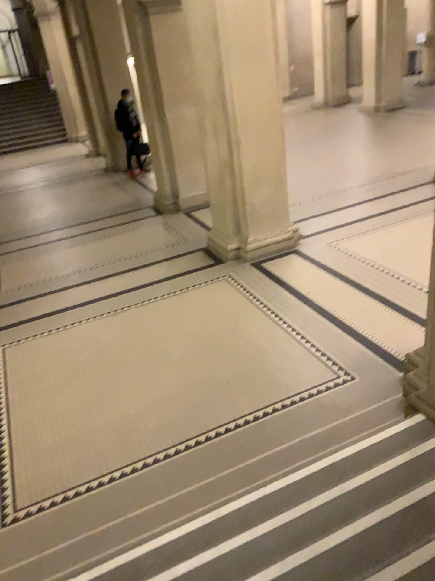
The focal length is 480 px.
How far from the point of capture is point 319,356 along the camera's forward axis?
4.17m

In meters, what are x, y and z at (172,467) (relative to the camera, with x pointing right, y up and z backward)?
(-0.30, -1.25, -3.29)

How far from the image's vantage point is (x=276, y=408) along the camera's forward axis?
368cm

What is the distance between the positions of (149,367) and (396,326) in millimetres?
2293

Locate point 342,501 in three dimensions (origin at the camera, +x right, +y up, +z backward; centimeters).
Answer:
(65, -112, -248)

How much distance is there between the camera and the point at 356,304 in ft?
15.7

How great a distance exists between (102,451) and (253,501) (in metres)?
1.27

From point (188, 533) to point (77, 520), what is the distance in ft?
2.60

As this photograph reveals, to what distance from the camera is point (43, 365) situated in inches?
181

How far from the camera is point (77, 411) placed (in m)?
3.92

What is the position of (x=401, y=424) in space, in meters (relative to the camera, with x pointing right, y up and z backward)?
(1.25, -0.95, -3.24)

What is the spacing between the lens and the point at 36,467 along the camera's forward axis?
3406 mm

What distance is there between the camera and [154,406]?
388 cm

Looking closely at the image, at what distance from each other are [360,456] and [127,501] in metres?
1.50

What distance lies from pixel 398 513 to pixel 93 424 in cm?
237

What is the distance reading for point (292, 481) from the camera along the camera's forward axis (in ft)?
9.17

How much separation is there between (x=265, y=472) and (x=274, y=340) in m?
1.57

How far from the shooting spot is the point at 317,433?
3393 millimetres
